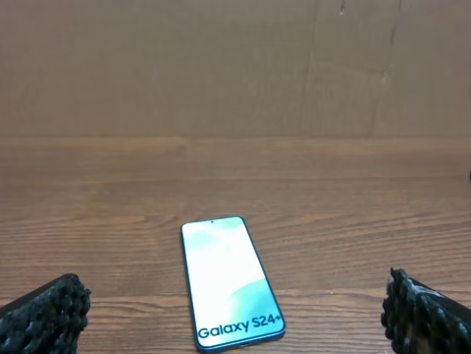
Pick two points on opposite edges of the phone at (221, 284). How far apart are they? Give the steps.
Physical size: about 7.4 cm
Edges: (189, 289), (267, 279)
Size in the image = sqrt((267 - 189)^2 + (289 - 279)^2) = 79 px
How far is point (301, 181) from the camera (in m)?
0.483
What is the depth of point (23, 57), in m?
0.539
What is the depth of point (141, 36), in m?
0.534
